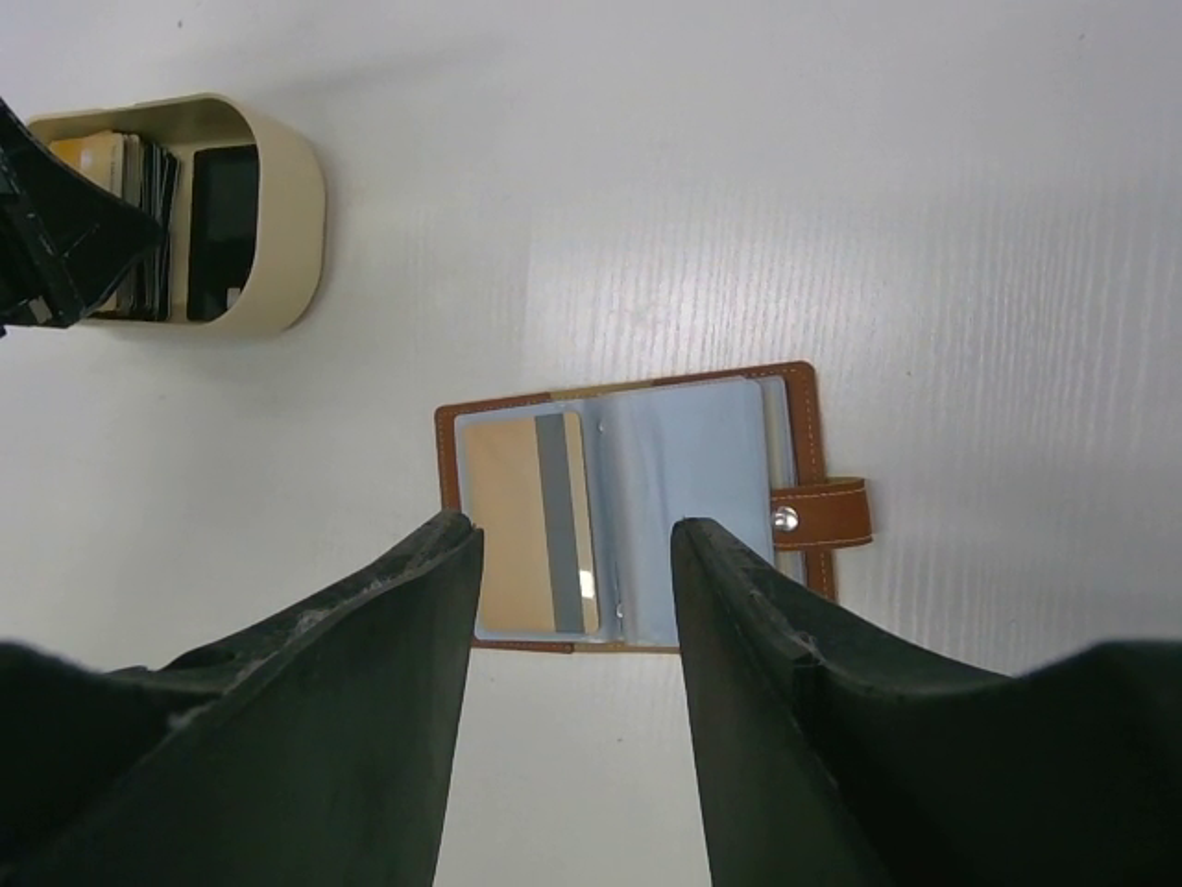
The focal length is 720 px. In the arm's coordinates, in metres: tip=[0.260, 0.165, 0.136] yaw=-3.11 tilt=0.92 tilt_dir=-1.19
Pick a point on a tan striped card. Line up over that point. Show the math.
Tan striped card: pixel (527, 522)
Going straight down, the gripper lands at: (724, 483)
Error right in the image ≈ -0.077 m
Error up in the image ≈ -0.018 m
Image right, in the arm's axes = (cos(yaw), sin(yaw)) = (cos(-3.11), sin(-3.11)) = (-1.000, -0.032)
Image up, in the arm's axes = (-sin(yaw), cos(yaw)) = (0.032, -1.000)
Move = error right × image right + error up × image up = -0.077 × (-1.000, -0.032) + (-0.018) × (0.032, -1.000) = (0.076, 0.020) m
New position = tip + move = (0.260, 0.165) + (0.076, 0.020) = (0.336, 0.185) m
Distance to move = √(0.076² + 0.020²) = 0.079 m
Lined up to begin with (within 0.02 m)? 0.079 ≥ 0.02, so no
